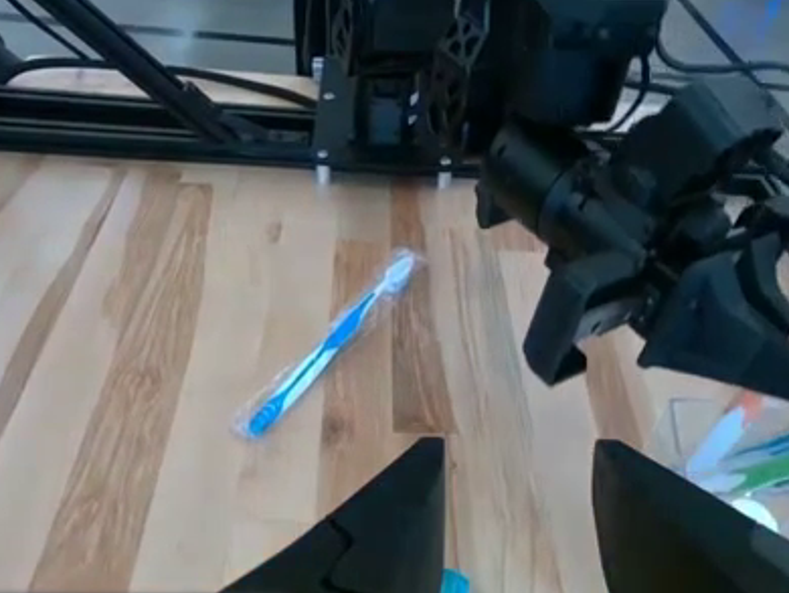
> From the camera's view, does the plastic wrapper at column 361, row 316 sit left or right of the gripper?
Left
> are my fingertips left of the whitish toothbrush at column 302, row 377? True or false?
False
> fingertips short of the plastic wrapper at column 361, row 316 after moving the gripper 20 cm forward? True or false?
True
